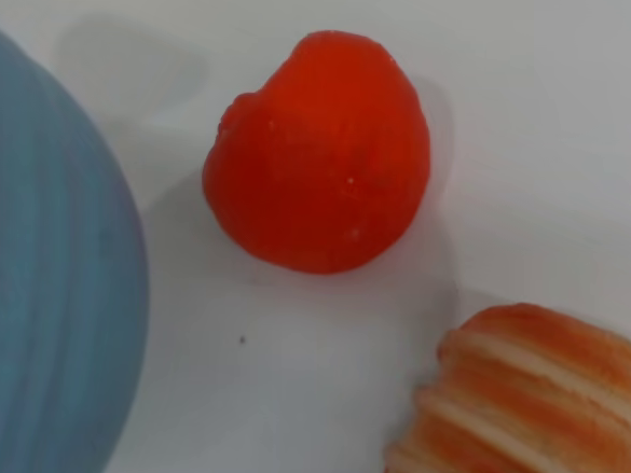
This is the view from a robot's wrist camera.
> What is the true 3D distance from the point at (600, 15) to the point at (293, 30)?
Around 5.2 inches, point to point.
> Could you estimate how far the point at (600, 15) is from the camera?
Its depth is about 9.9 inches.
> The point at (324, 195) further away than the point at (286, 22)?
No
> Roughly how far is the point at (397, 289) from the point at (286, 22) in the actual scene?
About 5.9 inches apart.
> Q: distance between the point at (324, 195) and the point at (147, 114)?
About 5.4 inches apart.
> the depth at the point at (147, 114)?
It's 12.4 inches away.
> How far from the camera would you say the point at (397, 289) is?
The depth is 9.1 inches.
